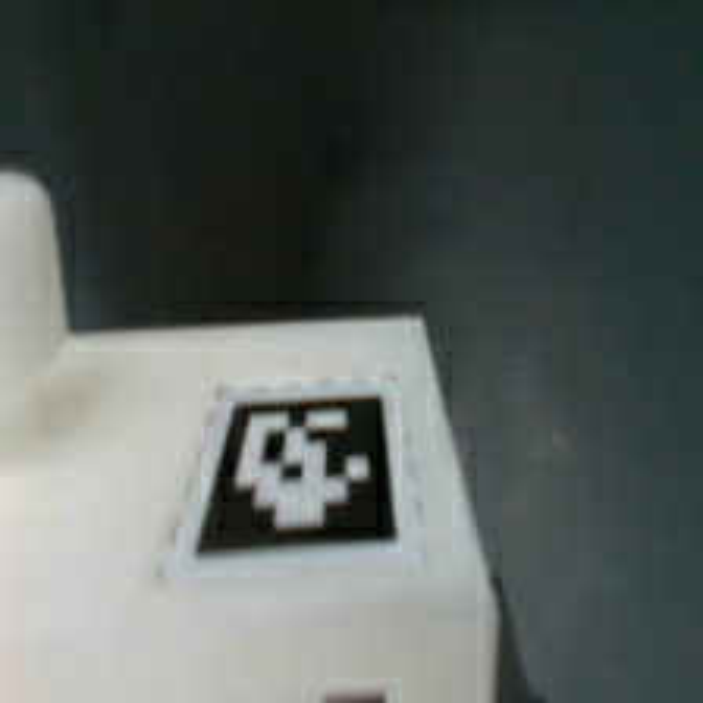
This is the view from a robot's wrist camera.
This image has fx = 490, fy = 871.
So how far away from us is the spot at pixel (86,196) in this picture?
around 4.9 inches
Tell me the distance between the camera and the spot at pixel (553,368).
around 5.3 inches
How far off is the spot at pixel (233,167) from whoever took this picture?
around 4.8 inches
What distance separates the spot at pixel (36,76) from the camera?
around 4.6 inches
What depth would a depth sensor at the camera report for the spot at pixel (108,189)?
around 4.9 inches
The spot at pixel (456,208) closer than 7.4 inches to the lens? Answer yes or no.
yes
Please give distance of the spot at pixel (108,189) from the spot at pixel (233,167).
around 1.2 inches
